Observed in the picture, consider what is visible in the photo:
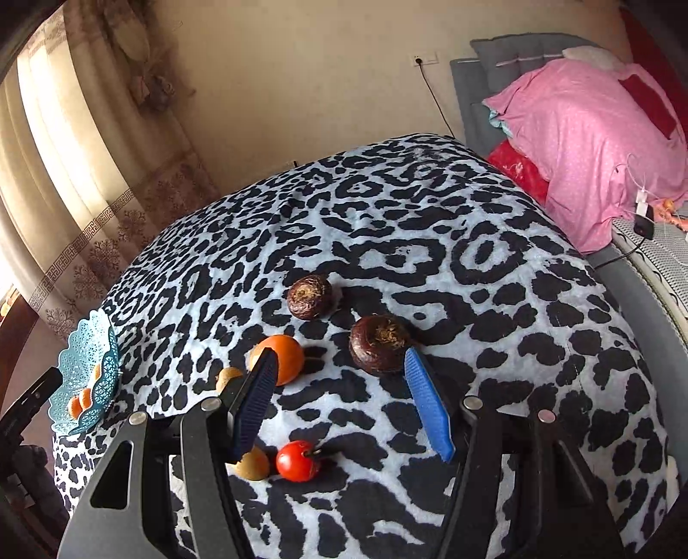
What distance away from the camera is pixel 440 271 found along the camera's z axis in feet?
0.700

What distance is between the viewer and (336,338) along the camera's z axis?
0.671ft

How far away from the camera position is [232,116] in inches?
51.39

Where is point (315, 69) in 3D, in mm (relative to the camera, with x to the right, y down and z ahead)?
(-153, -1245, 1164)

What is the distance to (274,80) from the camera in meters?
1.185

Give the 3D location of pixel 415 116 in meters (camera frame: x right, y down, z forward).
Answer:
(0.449, -1.022, 1.342)

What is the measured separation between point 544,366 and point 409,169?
31.4cm

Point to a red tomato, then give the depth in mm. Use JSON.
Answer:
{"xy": [296, 461], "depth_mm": 128}

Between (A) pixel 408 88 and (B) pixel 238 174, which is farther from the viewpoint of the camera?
(B) pixel 238 174

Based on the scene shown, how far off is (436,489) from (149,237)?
4.337 feet

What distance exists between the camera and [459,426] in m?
0.067

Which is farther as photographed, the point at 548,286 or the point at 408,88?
the point at 408,88

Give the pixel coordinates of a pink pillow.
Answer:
(594, 129)

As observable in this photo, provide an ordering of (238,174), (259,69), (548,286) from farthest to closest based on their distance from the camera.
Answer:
(238,174), (259,69), (548,286)

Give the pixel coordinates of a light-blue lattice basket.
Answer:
(82, 374)

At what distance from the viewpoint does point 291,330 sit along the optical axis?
0.224 meters

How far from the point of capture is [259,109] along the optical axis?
1297mm

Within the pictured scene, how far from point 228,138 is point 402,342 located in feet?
5.717

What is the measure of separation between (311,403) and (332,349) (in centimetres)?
4.5

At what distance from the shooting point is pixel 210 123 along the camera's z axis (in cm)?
130.4
